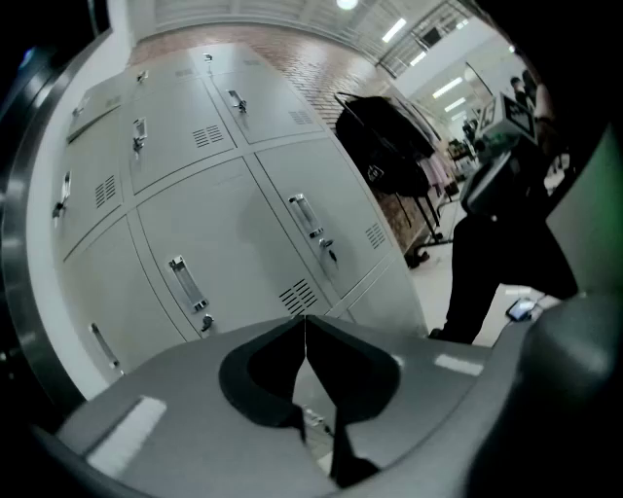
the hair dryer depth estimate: no hair dryer in view
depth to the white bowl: white bowl not visible
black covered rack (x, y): <384, 146>
